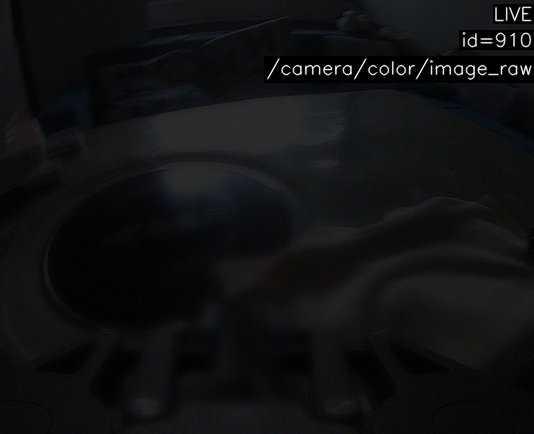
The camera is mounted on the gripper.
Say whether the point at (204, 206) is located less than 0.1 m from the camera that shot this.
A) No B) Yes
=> A)
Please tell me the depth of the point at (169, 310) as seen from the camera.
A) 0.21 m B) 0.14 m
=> A)
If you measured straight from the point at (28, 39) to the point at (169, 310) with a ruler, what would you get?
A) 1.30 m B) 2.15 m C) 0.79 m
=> B)
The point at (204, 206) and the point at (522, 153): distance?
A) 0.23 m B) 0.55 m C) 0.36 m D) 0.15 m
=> B)
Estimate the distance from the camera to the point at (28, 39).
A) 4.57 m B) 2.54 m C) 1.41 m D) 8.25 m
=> C)
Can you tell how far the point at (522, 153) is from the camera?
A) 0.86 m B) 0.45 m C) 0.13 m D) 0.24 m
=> B)
